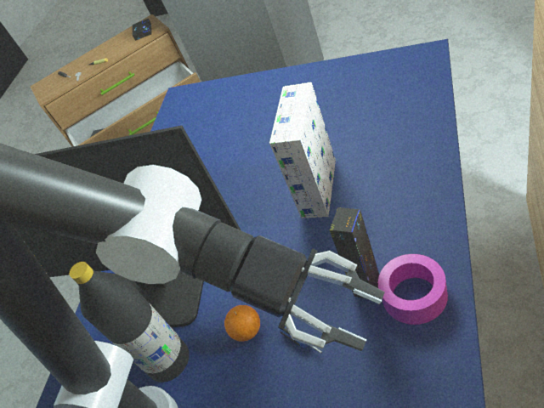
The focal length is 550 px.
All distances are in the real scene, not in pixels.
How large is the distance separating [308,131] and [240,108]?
48.9 centimetres

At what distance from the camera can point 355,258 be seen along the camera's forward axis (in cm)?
90.7

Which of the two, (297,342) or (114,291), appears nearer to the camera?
(114,291)

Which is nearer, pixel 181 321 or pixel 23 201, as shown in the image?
pixel 23 201

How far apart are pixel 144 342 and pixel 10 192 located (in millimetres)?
500

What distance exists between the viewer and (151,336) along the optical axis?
3.044 feet

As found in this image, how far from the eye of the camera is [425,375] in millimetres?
879

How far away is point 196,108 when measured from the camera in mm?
1570

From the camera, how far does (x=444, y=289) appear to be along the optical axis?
0.914 meters

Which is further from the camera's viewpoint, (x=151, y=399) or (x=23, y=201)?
(x=151, y=399)

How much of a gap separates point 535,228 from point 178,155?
129.8cm

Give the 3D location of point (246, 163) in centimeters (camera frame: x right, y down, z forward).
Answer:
(-6.2, -9.9, 134.7)

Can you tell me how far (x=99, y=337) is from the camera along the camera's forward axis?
1.134 metres

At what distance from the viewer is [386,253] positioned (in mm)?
1052

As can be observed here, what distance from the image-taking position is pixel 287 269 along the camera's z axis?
0.560 metres

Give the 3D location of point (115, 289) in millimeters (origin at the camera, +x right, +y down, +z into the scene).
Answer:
(-245, 133, 855)

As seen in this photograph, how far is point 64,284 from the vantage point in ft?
7.446

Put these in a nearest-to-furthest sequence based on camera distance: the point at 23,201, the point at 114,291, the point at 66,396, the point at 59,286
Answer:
the point at 23,201 < the point at 66,396 < the point at 114,291 < the point at 59,286

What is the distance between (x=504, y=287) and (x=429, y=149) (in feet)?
2.333

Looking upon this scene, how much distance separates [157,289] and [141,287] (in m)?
0.035

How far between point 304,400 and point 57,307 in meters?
0.455

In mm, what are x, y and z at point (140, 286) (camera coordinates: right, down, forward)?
(-278, 175, 1158)

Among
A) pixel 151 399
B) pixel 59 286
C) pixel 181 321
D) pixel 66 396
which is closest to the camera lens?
pixel 66 396
